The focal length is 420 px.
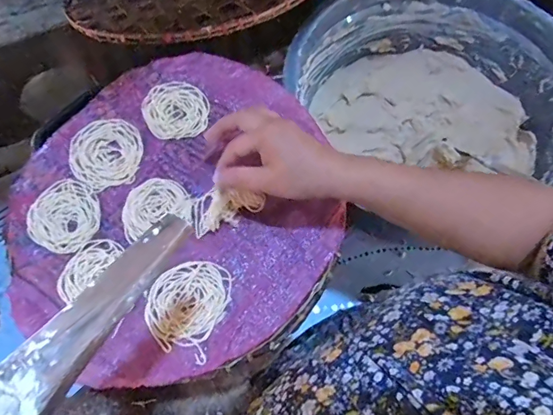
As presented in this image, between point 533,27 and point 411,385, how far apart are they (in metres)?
0.584

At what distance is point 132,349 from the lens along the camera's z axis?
0.395 metres

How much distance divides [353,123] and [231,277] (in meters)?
0.372

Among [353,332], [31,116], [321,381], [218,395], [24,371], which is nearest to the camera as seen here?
[24,371]

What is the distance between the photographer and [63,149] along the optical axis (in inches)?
18.61

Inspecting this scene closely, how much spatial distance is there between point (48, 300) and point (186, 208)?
0.159 metres

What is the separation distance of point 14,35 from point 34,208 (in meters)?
0.391

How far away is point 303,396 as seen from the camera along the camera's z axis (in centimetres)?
31.2

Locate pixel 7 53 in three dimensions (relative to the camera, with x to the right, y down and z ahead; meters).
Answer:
(-0.411, -0.235, 0.644)

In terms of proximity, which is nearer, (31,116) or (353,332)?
(353,332)

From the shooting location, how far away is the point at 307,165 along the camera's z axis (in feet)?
1.213

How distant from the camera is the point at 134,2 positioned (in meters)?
0.595

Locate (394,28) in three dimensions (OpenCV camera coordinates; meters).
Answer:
(0.197, -0.297, 0.706)

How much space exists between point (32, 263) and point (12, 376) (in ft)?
0.834

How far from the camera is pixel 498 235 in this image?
368 mm

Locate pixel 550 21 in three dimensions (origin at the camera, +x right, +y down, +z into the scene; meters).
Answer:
(0.387, -0.262, 0.598)

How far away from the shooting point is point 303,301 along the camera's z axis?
41.1 cm

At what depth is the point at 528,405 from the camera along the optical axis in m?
0.220

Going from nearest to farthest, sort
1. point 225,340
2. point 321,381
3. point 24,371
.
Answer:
point 24,371
point 321,381
point 225,340

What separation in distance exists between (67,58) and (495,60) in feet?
2.263

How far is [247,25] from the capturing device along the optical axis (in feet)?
1.656

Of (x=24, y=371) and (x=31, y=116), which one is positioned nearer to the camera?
(x=24, y=371)

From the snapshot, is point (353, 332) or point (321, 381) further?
point (353, 332)
